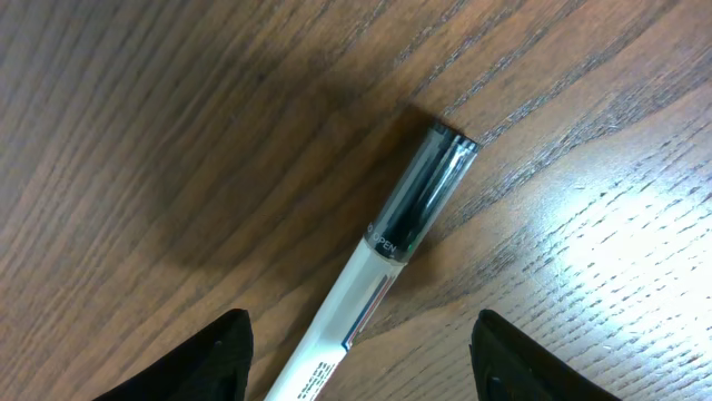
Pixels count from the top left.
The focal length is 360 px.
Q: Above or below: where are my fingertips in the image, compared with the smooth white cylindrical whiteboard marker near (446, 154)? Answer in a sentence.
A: In the image, the fingertips are below the smooth white cylindrical whiteboard marker near (446, 154).
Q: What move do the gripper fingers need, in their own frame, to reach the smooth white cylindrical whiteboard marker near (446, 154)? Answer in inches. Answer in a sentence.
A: It's 0.9 in right, 1.7 in up and 0.7 in forward.
